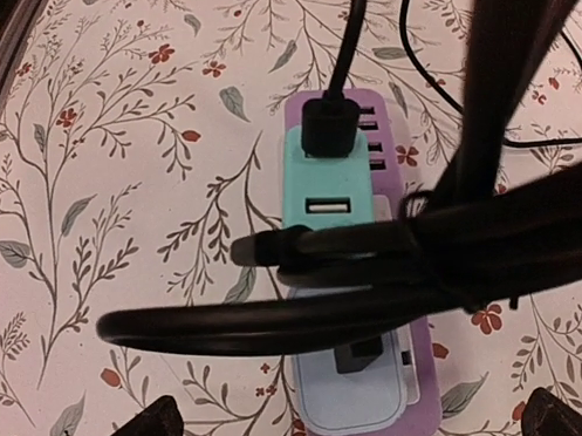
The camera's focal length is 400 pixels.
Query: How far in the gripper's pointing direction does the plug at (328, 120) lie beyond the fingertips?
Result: 1.6 inches.
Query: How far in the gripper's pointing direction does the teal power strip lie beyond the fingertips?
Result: 1.6 inches.
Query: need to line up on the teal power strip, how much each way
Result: 0.3 inches left, 1.8 inches up.
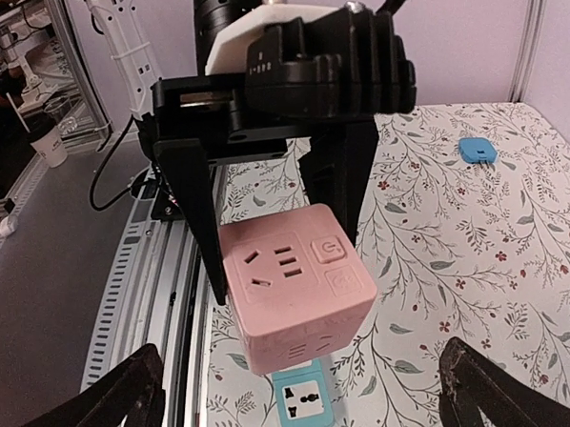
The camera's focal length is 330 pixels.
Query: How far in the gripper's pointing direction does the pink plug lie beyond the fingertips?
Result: 1.5 inches.
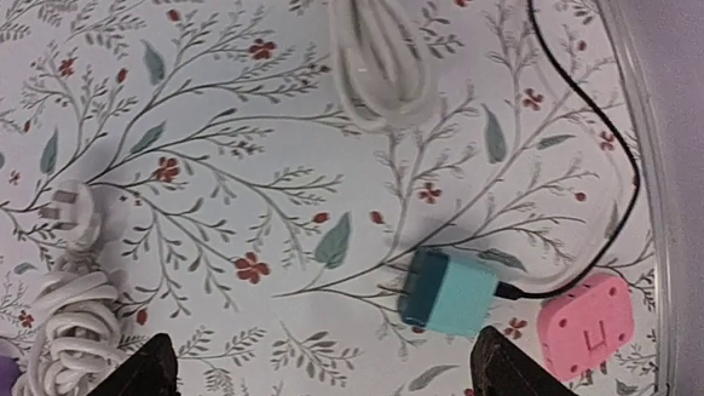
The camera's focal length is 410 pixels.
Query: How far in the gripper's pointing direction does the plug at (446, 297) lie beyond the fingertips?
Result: 3.2 inches.
